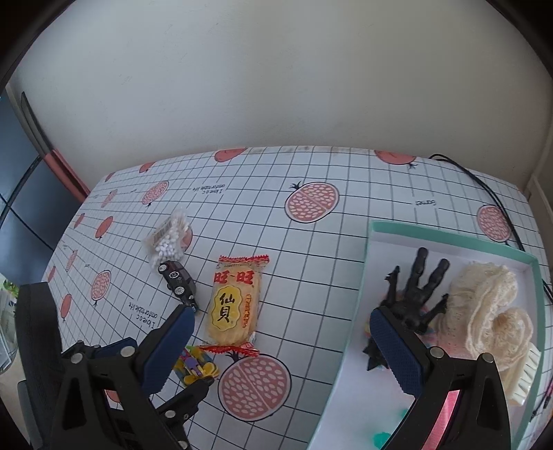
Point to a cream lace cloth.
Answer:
[491,312]

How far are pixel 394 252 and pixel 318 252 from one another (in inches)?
3.08

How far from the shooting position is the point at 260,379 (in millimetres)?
158

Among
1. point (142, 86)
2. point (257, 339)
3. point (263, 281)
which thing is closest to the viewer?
point (257, 339)

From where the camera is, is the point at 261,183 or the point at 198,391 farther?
the point at 261,183

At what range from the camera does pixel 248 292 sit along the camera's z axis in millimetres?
183

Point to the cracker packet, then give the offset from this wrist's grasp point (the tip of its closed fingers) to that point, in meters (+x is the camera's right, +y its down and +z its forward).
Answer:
[235, 301], offset (-0.040, 0.013, 0.048)

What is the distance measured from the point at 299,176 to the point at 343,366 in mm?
238

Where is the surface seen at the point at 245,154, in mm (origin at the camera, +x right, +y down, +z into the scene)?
(-62, -159, 350)

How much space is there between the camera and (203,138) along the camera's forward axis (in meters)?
0.459

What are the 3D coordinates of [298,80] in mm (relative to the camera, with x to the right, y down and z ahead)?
(31, -284, 288)

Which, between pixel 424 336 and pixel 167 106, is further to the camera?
pixel 167 106

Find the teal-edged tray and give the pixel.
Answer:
[367,277]

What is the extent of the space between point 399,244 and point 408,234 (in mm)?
15

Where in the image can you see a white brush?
(525, 377)

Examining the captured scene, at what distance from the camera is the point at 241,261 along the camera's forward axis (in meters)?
0.214

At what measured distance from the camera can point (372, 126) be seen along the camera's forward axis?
1.033 ft

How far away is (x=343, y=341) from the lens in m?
0.162

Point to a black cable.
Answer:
(484,183)

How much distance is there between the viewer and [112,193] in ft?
1.545

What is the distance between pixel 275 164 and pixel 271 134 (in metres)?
0.139

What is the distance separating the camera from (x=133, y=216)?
35.2cm
